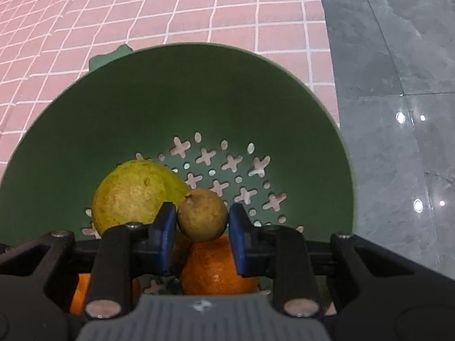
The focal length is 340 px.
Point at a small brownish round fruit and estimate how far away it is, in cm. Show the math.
Location: (203, 214)
Edge pixels: (202, 188), (202, 242)
Span in the image = 242 - 188 = 54 px
Real span ≈ 2.3 cm
Depth = focal length · real span / span in the image = 340 · 2.3 / 54 = 14.5 cm
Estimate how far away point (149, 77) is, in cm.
21.9
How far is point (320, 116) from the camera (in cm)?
15.5
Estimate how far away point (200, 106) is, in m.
0.231
